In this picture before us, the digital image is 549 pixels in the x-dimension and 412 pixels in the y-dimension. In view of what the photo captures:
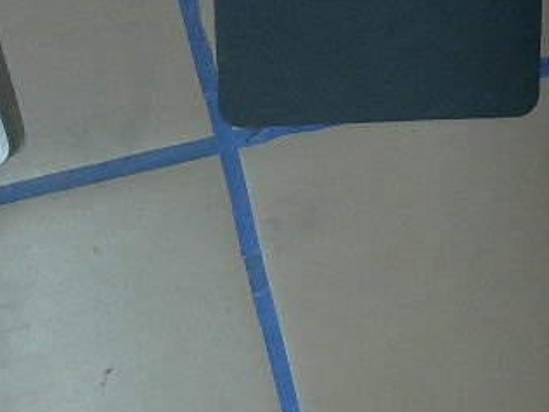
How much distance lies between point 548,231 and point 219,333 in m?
0.187

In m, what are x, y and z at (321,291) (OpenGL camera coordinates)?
(0.026, -0.047, -0.439)

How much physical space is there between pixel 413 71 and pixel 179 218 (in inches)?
5.69

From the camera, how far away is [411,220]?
1.415 ft

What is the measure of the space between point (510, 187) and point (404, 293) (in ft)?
0.262

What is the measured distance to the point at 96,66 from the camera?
413 millimetres

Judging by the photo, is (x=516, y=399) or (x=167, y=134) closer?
(x=167, y=134)

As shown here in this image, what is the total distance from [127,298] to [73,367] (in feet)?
0.167

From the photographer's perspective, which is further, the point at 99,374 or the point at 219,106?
the point at 99,374

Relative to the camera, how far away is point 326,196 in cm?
42.8

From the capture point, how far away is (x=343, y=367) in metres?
0.448

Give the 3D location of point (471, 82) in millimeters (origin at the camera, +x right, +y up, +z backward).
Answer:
(102, 64, -415)

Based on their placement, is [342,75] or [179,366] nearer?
[342,75]

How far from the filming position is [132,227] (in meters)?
0.431

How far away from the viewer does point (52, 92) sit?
415 mm

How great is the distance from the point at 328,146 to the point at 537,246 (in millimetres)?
127

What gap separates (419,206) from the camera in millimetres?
430

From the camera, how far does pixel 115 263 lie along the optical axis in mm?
435

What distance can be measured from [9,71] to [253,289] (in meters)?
0.170

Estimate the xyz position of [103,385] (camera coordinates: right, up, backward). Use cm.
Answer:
(-9.6, -10.0, -44.9)

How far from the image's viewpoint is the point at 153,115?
418 mm
